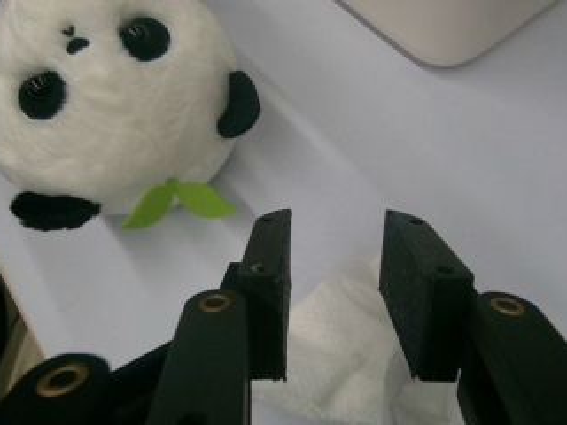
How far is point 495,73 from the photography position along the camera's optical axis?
24.9 cm

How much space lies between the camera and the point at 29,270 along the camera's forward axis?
25.5 centimetres

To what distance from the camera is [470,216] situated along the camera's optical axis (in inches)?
8.53

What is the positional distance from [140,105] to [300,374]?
15.5 cm

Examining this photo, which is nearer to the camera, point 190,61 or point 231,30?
point 190,61

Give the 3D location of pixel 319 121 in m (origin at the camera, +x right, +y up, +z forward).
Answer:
(0.025, 0.061, 0.259)

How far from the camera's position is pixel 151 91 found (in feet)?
0.586

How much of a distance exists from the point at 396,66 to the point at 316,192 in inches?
4.30

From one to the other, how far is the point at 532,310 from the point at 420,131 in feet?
0.644

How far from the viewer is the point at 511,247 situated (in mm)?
207

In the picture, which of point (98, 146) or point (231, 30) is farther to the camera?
point (231, 30)

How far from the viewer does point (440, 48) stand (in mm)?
246

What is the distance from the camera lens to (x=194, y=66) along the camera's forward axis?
189 mm

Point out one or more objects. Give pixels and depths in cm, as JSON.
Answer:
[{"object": "tissue", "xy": [341, 355], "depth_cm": 20.2}]

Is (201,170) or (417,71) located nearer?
(201,170)

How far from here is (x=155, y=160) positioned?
0.613ft

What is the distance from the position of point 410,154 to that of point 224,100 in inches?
4.64

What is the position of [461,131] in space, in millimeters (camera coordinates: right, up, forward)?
(112, 51, 237)
